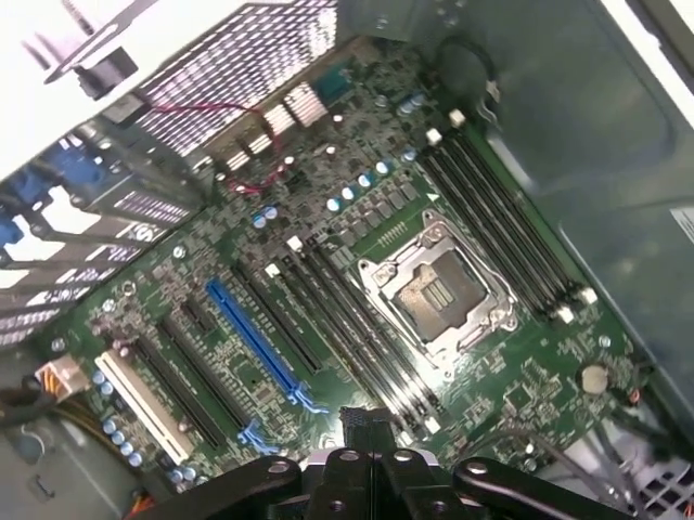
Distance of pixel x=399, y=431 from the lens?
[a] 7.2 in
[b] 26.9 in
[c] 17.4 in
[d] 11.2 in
d
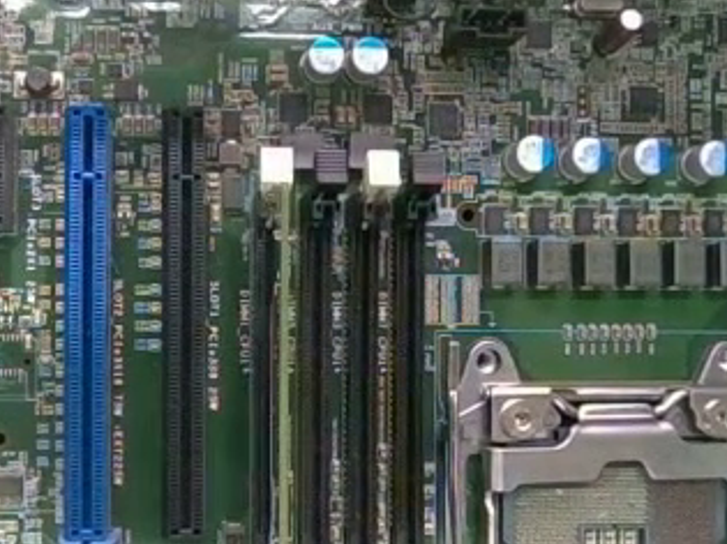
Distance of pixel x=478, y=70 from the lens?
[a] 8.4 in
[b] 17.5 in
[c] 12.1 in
a
